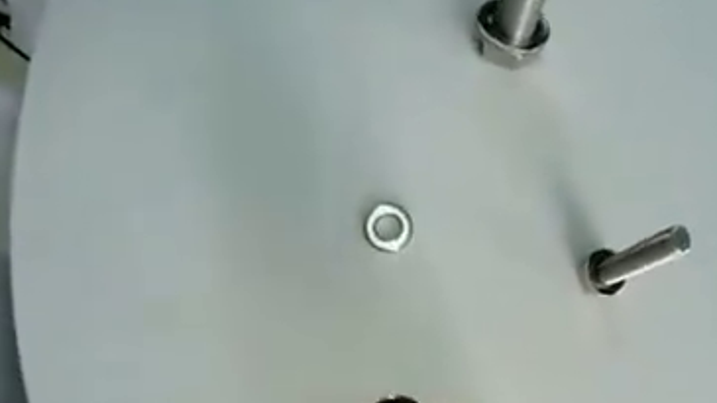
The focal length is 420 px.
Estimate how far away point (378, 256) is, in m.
0.168
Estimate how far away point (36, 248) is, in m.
0.181
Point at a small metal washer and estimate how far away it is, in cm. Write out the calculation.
Pixel: (384, 211)
Endpoints: (371, 211), (406, 246)
Size in the image = sqrt((406 - 371)**2 + (246 - 211)**2) = 49 px
True size ~ 2.0 cm
Depth = focal length * true size / size in the image = 420 * 2.0 / 49 = 17.1 cm
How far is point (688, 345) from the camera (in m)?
0.150
